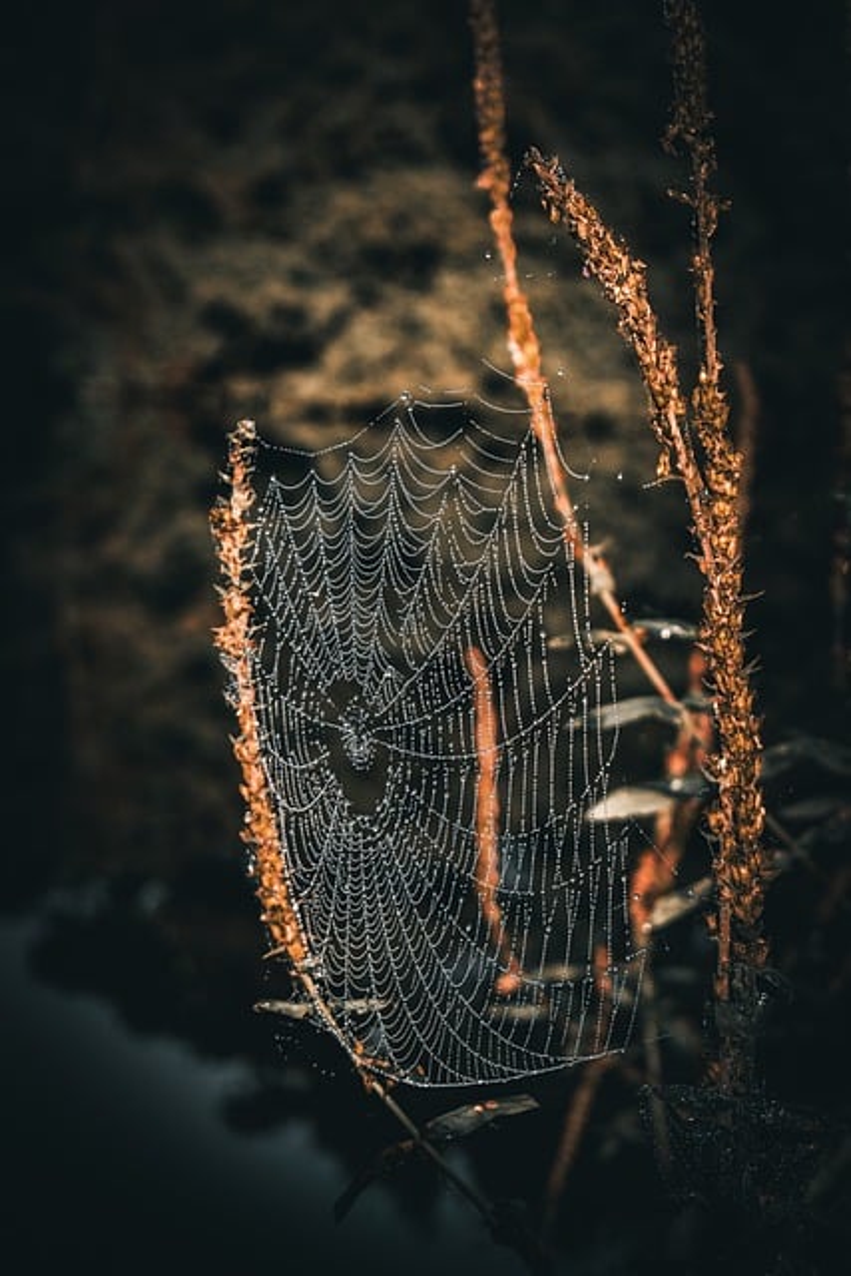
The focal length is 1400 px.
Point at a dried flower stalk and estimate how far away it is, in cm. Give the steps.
Pixel: (491, 818)
Opposite edges: (475, 646), (503, 993)
Size in the image = sqrt((503 - 475)^2 + (993 - 646)^2) = 348 px
True size: about 15.0 cm
Distance = focal length * true size / size in the image = 1400 * 15.0 / 348 = 60.3 cm
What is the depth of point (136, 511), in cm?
68.3
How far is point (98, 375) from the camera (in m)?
0.671
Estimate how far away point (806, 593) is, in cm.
62.3
